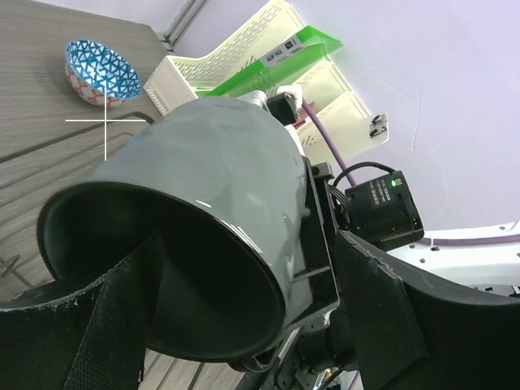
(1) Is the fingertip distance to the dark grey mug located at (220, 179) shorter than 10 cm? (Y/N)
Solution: Y
